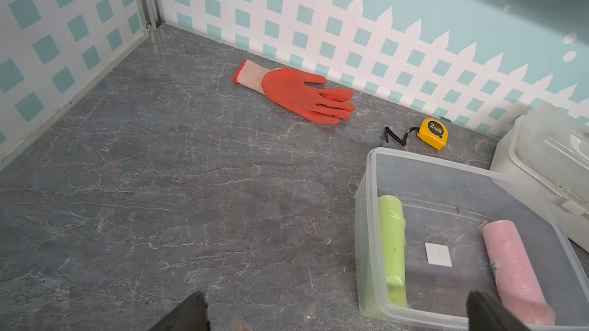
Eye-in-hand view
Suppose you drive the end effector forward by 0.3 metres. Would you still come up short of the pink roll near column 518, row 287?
no

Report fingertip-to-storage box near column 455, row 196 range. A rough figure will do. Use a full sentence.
Measured at the fingertips, my distance to the storage box near column 455, row 196 is 0.41 metres.

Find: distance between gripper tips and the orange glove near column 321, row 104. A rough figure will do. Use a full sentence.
Right now, the orange glove near column 321, row 104 is 0.44 metres from the gripper tips.

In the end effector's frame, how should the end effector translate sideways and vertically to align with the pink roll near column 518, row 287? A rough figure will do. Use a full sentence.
Aligning the claw with the pink roll near column 518, row 287 in gripper coordinates takes 0.26 metres to the right and 0.22 metres down.

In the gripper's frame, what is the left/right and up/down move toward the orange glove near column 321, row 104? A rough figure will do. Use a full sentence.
In the tool frame, pointing the fingers straight at the orange glove near column 321, row 104 calls for a shift of 0.02 metres to the left and 0.05 metres down.

